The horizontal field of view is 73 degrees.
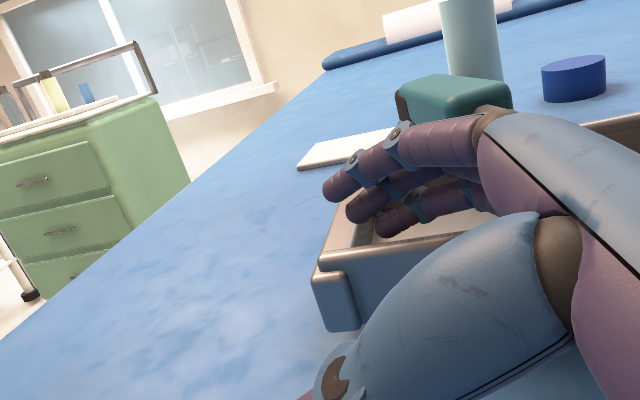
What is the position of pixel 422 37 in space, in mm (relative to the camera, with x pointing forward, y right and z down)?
(1602, 377, -598)

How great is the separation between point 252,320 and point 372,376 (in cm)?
21.6

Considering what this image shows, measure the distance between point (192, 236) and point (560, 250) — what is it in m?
0.441

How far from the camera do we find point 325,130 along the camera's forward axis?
0.772 metres

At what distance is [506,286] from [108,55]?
2180 mm

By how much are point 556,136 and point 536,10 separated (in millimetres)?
1687

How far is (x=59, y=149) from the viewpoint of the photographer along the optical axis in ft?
5.325

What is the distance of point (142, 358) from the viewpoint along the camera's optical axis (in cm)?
29.4

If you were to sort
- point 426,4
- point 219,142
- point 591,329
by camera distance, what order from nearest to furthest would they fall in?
point 591,329 → point 426,4 → point 219,142

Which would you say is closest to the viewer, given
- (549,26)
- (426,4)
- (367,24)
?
(549,26)

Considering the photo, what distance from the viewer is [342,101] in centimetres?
99.7

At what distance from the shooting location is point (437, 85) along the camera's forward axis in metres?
0.372

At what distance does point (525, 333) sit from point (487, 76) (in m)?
0.443

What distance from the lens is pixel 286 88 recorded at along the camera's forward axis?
2.943m

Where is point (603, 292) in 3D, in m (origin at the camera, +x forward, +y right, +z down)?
(0.068, 0.044, 0.014)

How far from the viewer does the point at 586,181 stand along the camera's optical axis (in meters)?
0.083

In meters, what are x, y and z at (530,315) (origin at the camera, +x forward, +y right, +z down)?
(0.078, 0.038, 0.021)

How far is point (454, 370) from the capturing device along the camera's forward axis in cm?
8.5

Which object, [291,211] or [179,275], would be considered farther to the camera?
[291,211]

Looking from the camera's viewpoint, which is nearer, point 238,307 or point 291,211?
point 238,307

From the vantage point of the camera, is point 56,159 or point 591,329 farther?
point 56,159

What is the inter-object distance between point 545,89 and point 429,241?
454mm

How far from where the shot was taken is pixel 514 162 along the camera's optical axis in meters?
0.102
